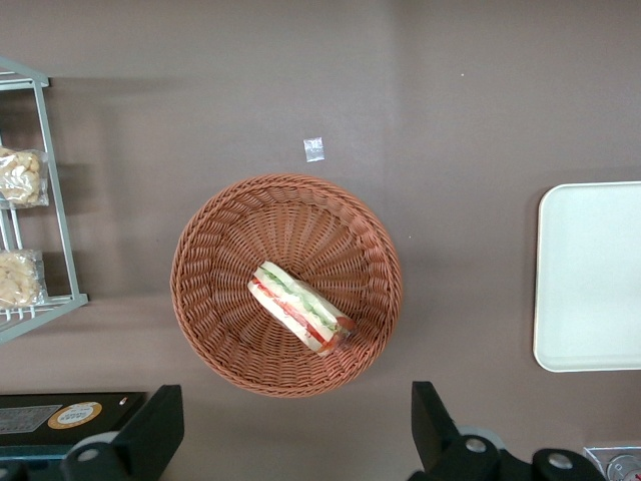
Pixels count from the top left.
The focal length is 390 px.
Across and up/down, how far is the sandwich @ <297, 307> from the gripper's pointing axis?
left: 17 mm, then down: 69 mm

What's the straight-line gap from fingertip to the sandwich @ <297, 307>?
around 300 mm

